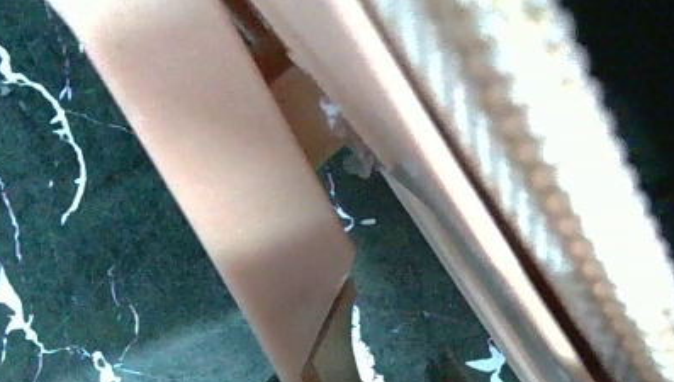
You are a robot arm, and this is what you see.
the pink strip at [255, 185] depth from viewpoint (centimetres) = 8.4
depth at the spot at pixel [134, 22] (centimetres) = 7.7
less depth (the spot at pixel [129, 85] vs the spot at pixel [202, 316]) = spot at pixel [129, 85]
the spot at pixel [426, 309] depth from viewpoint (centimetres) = 18.9
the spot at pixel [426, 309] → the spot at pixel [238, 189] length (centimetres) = 11.4
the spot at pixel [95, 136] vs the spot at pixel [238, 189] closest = spot at pixel [238, 189]
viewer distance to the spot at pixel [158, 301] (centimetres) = 15.9
